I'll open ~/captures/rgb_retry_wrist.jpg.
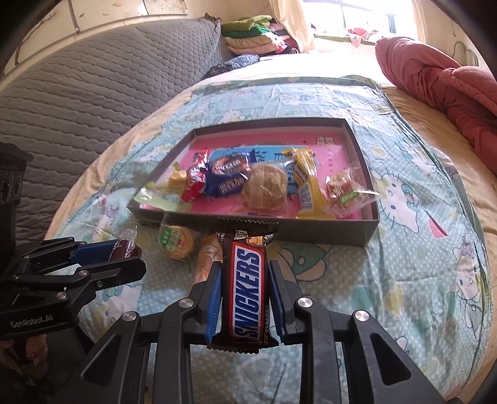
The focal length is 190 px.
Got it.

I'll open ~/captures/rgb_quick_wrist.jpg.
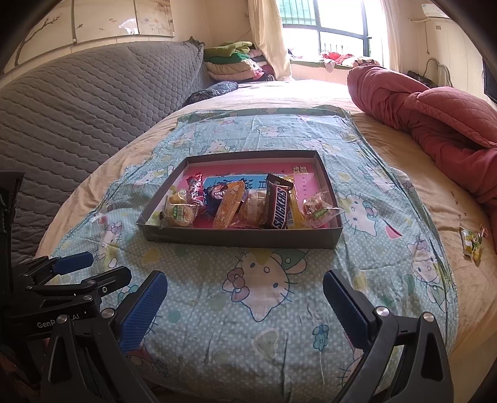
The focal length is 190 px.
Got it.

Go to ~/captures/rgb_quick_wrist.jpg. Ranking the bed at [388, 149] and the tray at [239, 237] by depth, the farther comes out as the bed.
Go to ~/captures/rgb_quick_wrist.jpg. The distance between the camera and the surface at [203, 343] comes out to 165 millimeters.
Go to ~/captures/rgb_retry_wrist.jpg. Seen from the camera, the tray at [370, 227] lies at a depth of 141 millimeters.
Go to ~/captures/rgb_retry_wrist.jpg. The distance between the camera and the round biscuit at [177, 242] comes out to 183 millimeters.
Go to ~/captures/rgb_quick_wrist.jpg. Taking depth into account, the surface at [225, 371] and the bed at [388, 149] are 634 millimeters apart.
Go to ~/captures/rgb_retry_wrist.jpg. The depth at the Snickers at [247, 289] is 99 millimeters.
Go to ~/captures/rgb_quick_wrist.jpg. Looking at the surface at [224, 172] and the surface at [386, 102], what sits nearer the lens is the surface at [224, 172].
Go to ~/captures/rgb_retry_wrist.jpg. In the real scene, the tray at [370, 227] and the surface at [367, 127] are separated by 274 millimeters, point to point.
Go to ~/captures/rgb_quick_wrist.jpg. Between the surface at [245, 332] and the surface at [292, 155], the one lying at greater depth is the surface at [292, 155].
